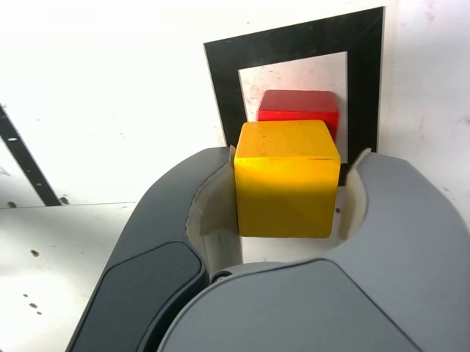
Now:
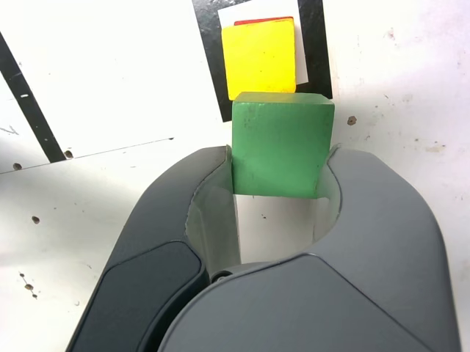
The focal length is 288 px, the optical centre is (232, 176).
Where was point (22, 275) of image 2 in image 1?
[26, 295]
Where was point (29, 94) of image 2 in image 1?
[17, 138]
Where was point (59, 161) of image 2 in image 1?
[54, 206]
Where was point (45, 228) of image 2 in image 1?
[45, 261]
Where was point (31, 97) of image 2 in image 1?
[20, 142]
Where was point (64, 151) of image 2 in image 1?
[59, 197]
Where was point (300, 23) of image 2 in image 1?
[346, 95]
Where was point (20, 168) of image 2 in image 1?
[14, 206]
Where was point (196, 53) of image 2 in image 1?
[209, 116]
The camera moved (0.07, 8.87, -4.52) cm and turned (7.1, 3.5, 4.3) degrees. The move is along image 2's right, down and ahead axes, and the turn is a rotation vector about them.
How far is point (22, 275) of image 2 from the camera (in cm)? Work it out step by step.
Match in image 1: (26, 295)
Lens distortion: small
With the camera's turn undone = (26, 295) rotated by (-7.1, -3.5, -4.3) degrees = (-5, 365)
Parallax in y = 365 - 275 = 90 px
Pixels from centre = 365 - 176 = 189 px
Depth = (focal length * move down - pixels from centre * move ahead) / parallax = (288 * 8.87 - 189 * (-4.52)) / 90 = (2554.56 - (-854.28)) / 90 = 3408.84 / 90 = 37.9 cm
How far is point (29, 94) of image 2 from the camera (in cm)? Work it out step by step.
Match in image 1: (17, 138)
Lens distortion: small
With the camera's turn undone = (17, 138) rotated by (-7.1, -3.5, -4.3) degrees = (-11, 190)
Parallax in y = 190 - 94 = 96 px
Pixels from centre = 190 - 176 = 14 px
Depth = (focal length * move down - pixels from centre * move ahead) / parallax = (288 * 8.87 - 14 * (-4.52)) / 96 = (2554.56 - (-63.28)) / 96 = 2617.84 / 96 = 27.3 cm
